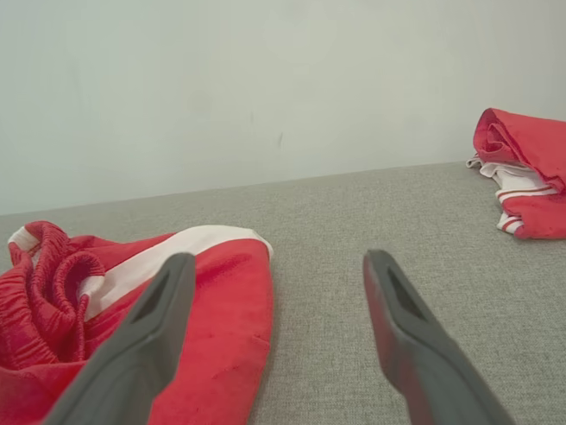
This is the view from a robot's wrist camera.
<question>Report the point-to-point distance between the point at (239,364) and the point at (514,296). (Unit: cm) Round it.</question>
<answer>16 cm</answer>
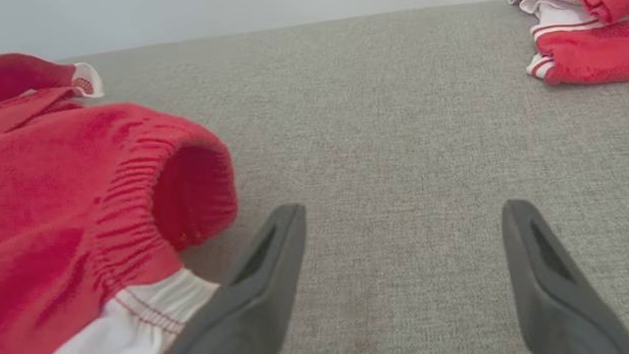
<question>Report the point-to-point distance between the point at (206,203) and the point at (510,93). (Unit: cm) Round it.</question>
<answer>16 cm</answer>
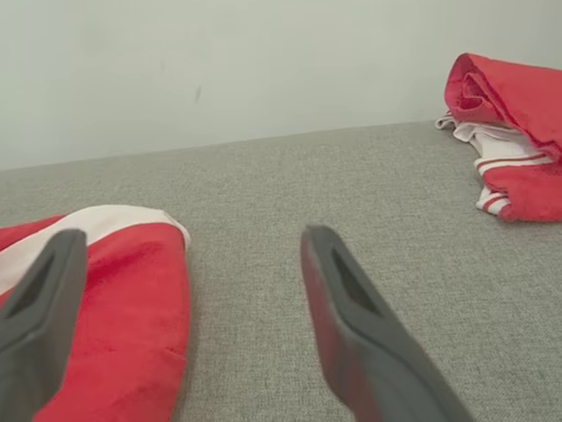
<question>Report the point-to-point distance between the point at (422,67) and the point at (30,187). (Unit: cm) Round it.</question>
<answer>42 cm</answer>
